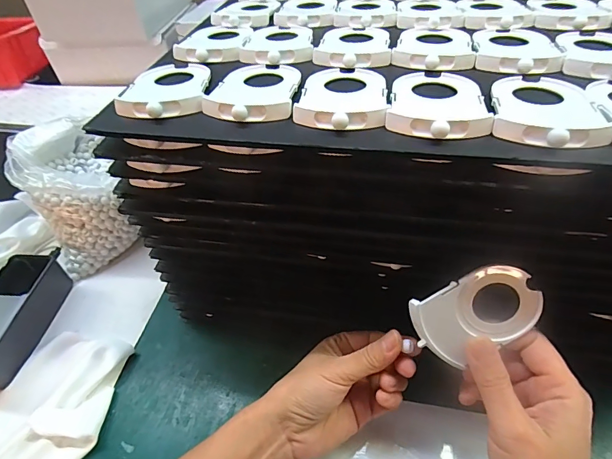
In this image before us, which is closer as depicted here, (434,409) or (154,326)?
(434,409)

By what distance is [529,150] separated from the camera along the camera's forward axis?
0.716 ft

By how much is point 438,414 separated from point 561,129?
0.25 meters

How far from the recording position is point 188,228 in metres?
0.32

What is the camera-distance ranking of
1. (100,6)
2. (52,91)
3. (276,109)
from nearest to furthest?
1. (276,109)
2. (100,6)
3. (52,91)

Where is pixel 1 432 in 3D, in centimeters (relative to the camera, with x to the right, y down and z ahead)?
(-27.0, 18.0, 34.2)

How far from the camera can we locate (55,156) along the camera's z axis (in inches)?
18.96

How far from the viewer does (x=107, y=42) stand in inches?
27.11

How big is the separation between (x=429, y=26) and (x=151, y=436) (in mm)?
431

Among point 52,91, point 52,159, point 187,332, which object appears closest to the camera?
point 187,332

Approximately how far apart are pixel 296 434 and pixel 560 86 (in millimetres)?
295

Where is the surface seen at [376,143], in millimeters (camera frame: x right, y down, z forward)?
(42, -51, 232)

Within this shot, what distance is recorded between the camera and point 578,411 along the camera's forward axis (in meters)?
0.23

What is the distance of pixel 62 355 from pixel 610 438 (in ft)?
1.63

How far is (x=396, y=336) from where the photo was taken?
0.28m

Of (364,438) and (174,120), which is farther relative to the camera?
(364,438)

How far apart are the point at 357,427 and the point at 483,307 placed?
13.6 cm

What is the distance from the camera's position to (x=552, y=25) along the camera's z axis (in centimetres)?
32.7

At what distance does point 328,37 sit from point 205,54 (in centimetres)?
10.4

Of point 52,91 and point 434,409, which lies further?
point 52,91

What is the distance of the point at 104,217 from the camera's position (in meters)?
0.44

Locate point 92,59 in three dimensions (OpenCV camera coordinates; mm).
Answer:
(-398, -316, 720)

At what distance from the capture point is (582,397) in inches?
9.33
